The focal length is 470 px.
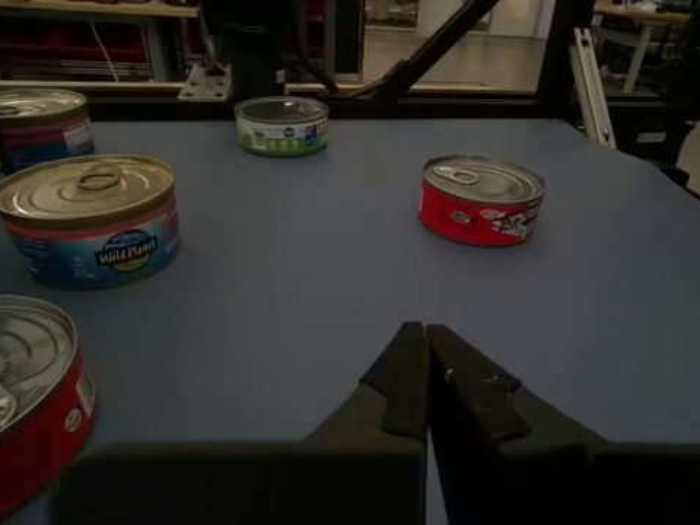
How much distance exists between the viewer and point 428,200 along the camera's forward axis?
309mm

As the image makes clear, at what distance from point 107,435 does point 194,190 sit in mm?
216

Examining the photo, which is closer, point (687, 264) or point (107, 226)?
point (107, 226)

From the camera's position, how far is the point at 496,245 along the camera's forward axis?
29.5 centimetres

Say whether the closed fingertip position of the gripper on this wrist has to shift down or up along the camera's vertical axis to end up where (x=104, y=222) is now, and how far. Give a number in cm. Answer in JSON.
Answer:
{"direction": "up", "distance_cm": 3.9}

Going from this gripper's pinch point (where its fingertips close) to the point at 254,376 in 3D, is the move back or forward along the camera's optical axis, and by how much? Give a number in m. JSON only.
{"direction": "forward", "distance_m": 0.093}

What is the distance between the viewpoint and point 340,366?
8.13 inches

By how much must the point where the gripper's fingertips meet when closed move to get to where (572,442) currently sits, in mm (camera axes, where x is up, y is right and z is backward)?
(-2, 8, 53)

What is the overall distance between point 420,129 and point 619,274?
0.960 ft

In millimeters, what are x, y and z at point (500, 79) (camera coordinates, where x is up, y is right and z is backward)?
(1495, 1233, -3769)

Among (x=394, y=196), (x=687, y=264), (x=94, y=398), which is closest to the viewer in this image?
(x=94, y=398)

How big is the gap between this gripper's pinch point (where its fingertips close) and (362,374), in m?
0.100

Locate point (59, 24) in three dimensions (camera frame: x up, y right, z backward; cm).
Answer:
(132.4, -160.6, -276.0)

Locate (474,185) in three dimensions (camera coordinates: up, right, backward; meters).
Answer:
(0.050, 0.082, -0.304)

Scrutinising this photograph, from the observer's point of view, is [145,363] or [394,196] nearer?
[145,363]

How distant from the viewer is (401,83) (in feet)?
1.760

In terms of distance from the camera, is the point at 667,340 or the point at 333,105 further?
the point at 333,105

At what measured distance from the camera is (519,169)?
1.075 feet

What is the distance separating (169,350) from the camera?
0.701 ft

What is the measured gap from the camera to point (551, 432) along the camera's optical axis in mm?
59

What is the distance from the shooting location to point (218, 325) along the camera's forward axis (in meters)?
0.229

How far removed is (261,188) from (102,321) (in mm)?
165

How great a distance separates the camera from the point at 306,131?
42.0cm

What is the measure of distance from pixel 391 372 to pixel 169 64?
3039 mm

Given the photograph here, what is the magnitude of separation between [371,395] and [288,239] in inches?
9.26

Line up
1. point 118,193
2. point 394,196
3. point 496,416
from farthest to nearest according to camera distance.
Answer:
point 394,196 > point 118,193 > point 496,416

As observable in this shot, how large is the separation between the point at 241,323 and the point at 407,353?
0.515 feet
